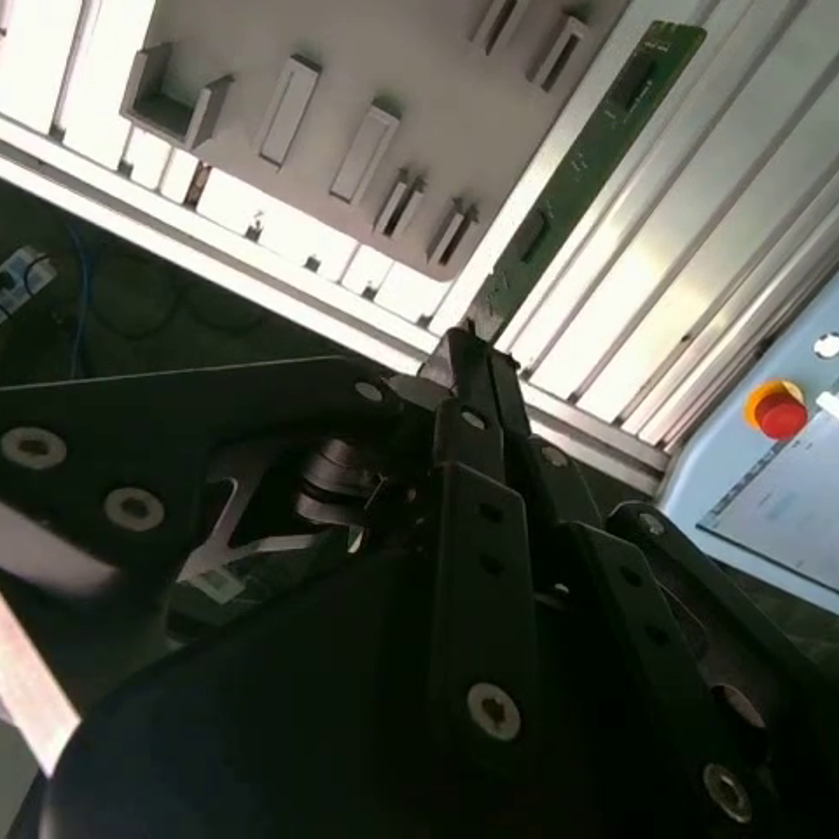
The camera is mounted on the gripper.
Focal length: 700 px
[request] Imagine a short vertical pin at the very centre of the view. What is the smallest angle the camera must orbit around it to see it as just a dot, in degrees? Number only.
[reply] 33
